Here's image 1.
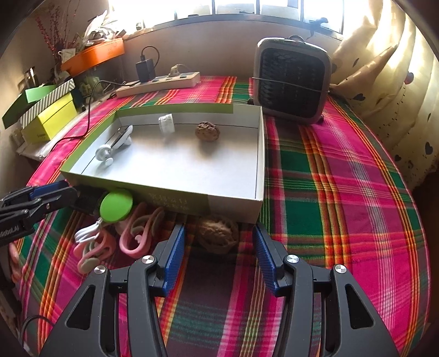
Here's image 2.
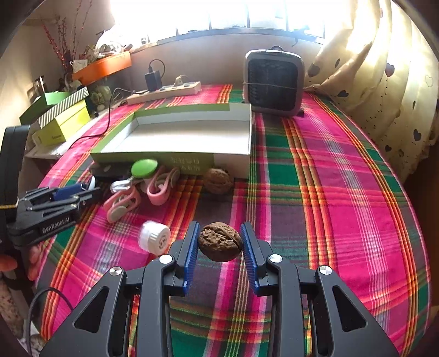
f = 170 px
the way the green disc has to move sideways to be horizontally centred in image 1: right.
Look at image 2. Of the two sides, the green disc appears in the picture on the left.
